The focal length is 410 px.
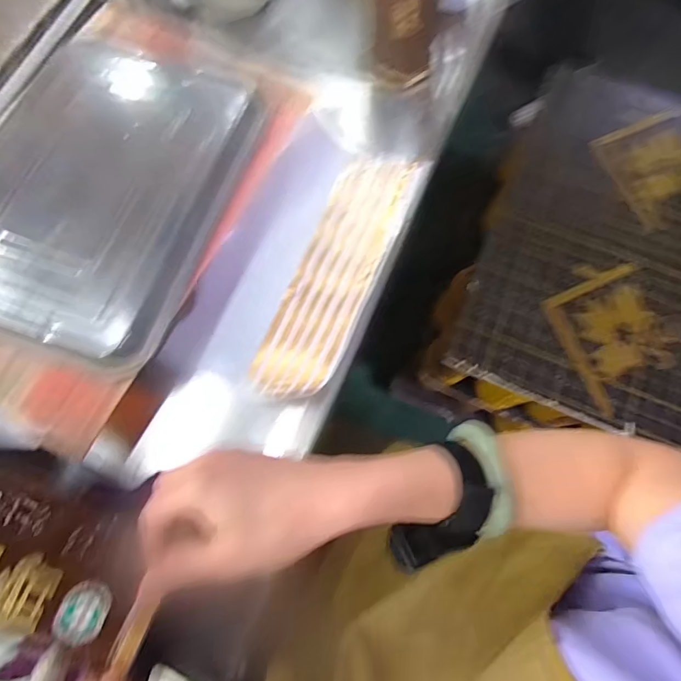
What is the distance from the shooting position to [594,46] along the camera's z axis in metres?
1.19

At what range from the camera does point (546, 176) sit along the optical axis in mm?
683

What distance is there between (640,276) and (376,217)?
46.4 centimetres

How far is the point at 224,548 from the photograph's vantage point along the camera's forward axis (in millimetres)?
243

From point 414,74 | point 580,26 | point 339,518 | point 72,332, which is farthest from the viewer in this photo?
point 580,26

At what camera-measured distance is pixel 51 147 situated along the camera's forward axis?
1.312 ft

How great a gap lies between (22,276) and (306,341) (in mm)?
261

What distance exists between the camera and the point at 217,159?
0.42 m

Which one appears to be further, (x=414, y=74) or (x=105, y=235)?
(x=414, y=74)

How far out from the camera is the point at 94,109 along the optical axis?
42.2cm

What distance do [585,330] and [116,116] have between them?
2.161 ft

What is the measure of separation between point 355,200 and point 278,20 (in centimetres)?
30.8

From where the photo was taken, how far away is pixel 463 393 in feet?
2.61

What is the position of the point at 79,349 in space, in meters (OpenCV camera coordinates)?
(-0.228, 0.008, 0.361)

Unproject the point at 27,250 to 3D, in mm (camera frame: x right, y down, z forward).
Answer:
(-285, -82, 377)

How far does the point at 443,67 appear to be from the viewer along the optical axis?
0.52m

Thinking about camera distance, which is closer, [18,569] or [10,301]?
[18,569]

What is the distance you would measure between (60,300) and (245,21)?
17.76 inches

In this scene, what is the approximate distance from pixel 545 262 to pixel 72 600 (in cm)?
69.4

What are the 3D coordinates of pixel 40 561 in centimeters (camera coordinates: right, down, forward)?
(-18.2, 13.5, 25.2)

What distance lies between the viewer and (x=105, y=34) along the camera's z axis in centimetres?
46.4

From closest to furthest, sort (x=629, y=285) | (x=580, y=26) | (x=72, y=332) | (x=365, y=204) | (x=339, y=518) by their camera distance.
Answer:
(x=339, y=518), (x=72, y=332), (x=365, y=204), (x=629, y=285), (x=580, y=26)

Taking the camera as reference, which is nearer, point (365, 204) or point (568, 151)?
point (365, 204)
